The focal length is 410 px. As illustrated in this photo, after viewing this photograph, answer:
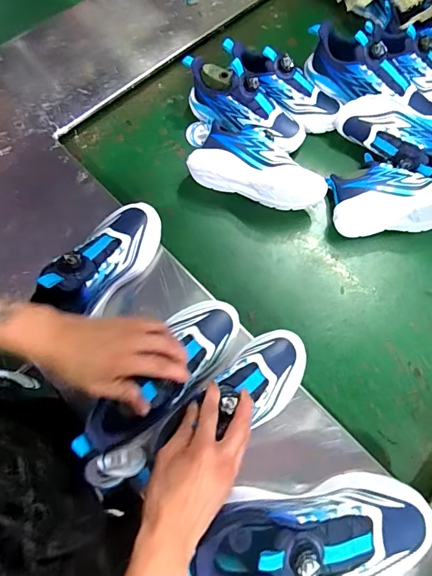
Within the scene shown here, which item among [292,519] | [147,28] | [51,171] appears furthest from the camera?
[147,28]

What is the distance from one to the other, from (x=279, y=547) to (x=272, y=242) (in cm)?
40.9

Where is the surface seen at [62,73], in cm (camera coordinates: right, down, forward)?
(-28.2, -39.9, 73.8)

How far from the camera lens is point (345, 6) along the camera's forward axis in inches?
29.81

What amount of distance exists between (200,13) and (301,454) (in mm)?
828

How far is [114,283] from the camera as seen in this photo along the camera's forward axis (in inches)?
23.17

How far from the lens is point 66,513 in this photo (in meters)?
0.482

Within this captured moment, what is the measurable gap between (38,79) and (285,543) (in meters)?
0.796

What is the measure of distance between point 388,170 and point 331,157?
0.372 ft

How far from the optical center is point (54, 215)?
25.87 inches

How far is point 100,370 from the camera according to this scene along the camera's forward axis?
45.6 centimetres

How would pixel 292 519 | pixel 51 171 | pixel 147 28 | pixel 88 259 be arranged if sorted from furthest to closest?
1. pixel 147 28
2. pixel 51 171
3. pixel 88 259
4. pixel 292 519

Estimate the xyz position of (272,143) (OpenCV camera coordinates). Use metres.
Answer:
(0.095, -0.247, 0.657)

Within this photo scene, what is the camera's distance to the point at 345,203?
0.636 meters

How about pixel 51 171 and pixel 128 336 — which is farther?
pixel 51 171

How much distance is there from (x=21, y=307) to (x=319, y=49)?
2.129 ft

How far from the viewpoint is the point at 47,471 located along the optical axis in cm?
50.3

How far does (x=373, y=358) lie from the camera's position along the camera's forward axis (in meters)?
0.639

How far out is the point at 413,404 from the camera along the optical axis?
0.613 meters

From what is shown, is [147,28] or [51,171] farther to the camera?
[147,28]

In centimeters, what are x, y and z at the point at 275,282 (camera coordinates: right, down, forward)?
(9.9, -1.3, 66.5)

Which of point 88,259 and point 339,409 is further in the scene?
point 339,409

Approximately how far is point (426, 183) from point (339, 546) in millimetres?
503
